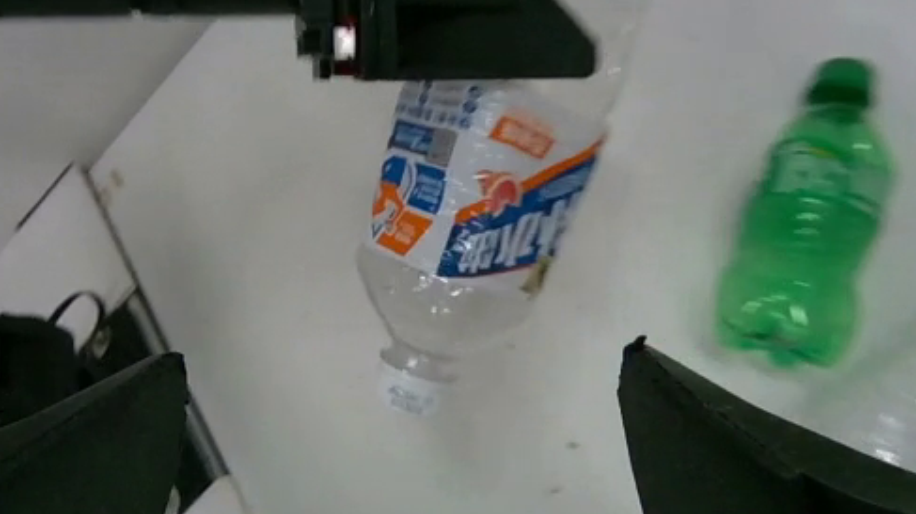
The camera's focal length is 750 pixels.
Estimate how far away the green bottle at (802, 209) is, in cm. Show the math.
Real span ≈ 5.6 cm
Opposite edges: (753, 197), (879, 228)
Span in the image = √((879 - 753)² + (228 - 197)²) = 130 px
Depth = focal length · real span / span in the image = 750 · 5.6 / 130 = 32.3 cm
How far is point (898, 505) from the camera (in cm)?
7.0
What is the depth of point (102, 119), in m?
0.73
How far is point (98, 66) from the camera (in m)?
0.70
